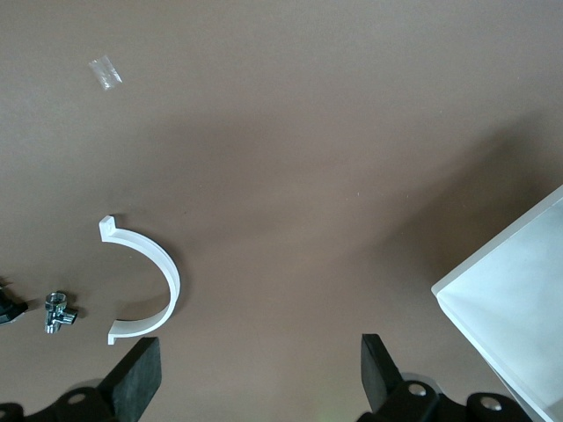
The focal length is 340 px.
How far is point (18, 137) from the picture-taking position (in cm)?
37.9

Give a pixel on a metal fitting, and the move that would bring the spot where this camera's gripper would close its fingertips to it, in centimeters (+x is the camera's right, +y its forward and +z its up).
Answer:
[61, 311], offset (-29.5, 29.8, -7.0)

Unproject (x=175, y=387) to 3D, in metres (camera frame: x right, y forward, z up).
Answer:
(-0.176, 0.548, -0.279)

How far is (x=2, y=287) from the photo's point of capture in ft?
1.498

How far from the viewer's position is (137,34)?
34.3cm

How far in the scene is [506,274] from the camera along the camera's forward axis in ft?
1.105

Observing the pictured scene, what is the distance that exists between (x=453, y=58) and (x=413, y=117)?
7.1cm

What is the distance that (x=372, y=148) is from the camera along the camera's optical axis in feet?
1.314

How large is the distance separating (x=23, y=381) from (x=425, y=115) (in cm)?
69.2

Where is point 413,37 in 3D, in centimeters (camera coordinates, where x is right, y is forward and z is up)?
(13.6, 35.4, 18.6)

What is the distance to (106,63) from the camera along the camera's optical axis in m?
0.352

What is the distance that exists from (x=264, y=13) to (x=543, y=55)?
0.303 m

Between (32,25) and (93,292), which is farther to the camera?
(93,292)

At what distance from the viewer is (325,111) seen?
38.1 cm

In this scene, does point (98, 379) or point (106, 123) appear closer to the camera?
point (106, 123)

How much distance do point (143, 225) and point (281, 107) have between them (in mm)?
225

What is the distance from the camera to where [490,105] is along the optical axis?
386mm
